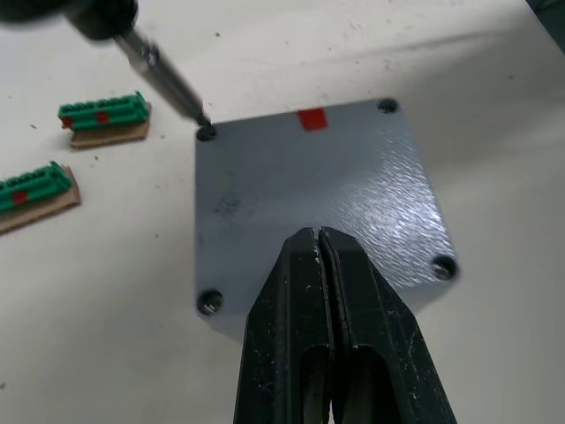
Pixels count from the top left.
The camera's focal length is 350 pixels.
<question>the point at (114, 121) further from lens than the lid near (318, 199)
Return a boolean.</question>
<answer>True</answer>
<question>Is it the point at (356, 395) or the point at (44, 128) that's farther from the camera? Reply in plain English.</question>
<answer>Seen from the camera, of the point at (356, 395) and the point at (44, 128) the further one is the point at (44, 128).</answer>
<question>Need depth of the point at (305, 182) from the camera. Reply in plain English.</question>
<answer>Along the camera's viewing axis, the point at (305, 182) is 11.2 cm out.</answer>
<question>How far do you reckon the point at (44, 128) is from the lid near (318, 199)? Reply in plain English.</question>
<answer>Going straight from the point at (44, 128) to the lid near (318, 199) covers 19.7 cm.</answer>
